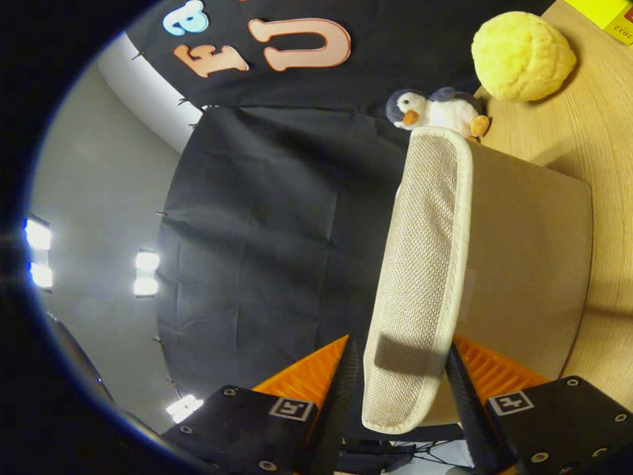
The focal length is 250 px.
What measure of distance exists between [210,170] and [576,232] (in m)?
1.332

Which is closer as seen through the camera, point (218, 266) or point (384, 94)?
point (384, 94)

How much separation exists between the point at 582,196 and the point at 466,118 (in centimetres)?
33.3

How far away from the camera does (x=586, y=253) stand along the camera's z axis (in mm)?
123

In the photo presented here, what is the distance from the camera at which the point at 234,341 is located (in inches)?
43.32

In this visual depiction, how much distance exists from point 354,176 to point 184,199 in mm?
880

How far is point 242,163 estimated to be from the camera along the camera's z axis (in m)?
1.114

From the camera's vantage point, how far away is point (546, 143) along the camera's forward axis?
0.202 metres

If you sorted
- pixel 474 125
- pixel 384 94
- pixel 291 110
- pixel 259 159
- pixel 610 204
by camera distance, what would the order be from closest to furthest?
pixel 610 204
pixel 474 125
pixel 384 94
pixel 291 110
pixel 259 159

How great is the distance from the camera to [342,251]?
3.290ft

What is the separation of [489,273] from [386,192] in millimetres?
880

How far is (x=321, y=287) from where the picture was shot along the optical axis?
1.020 metres

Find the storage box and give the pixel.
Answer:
[523, 254]

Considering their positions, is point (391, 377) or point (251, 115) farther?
point (251, 115)

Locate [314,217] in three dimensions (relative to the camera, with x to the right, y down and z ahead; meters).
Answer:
(-0.011, -0.092, 1.030)

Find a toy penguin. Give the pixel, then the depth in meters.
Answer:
[438,111], 0.393 meters

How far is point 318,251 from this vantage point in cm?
102.5

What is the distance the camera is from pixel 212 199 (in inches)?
45.26

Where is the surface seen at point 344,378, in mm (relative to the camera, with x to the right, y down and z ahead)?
(7, 74, 100)
